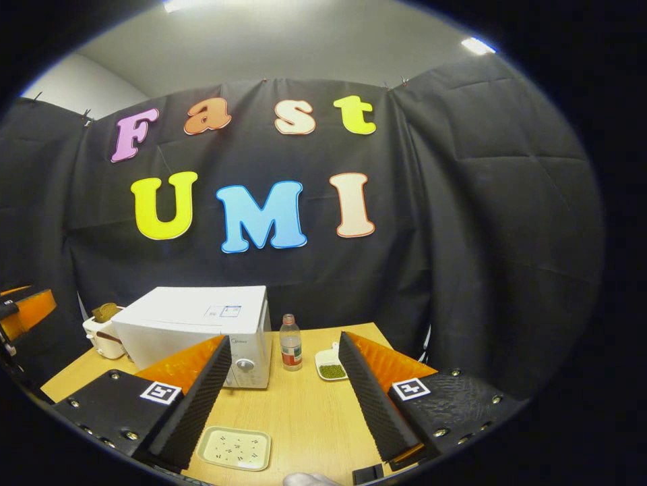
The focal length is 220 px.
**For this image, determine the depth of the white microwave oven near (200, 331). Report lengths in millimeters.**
350

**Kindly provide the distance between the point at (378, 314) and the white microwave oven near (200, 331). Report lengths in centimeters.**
74.5

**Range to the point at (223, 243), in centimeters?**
77.1

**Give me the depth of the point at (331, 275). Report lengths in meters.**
0.855

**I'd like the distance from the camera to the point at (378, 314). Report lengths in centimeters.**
88.7

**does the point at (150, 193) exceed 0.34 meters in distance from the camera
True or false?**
True.

